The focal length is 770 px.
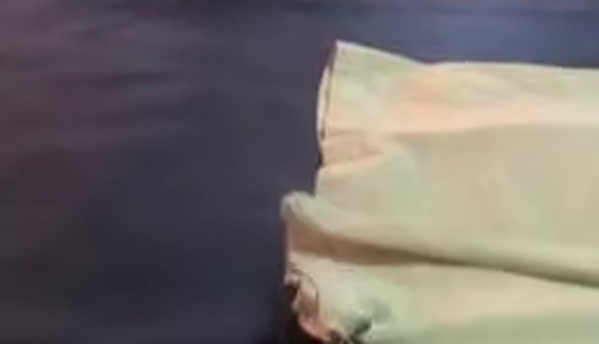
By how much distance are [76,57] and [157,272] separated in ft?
0.819

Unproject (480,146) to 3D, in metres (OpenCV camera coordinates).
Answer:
(0.083, -0.012, 0.351)

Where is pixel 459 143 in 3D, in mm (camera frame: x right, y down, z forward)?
(74, -13, 353)

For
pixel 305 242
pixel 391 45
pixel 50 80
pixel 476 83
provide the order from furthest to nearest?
pixel 391 45, pixel 50 80, pixel 476 83, pixel 305 242

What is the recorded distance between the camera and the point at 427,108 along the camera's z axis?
0.396 meters

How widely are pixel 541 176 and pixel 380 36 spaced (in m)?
0.258

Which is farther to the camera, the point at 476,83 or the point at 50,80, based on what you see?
the point at 50,80

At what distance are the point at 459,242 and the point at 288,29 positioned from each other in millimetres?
319

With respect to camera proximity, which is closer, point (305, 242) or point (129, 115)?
point (305, 242)

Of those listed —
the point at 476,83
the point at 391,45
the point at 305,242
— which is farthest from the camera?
the point at 391,45

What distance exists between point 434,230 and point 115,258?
0.134 metres

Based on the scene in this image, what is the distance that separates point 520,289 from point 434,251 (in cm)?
3.5

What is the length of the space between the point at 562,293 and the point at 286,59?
0.294 m

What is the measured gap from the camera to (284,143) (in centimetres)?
41.9

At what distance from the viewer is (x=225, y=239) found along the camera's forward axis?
1.118 feet

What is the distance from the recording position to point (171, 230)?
1.133 feet

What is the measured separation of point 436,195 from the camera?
1.071 feet

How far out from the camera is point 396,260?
295mm

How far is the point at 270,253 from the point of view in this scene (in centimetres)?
33.2

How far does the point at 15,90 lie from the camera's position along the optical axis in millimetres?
472

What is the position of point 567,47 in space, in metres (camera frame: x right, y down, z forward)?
(0.196, -0.090, 0.556)

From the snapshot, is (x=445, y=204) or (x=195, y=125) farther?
(x=195, y=125)

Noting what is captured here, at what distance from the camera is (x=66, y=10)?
0.604 meters
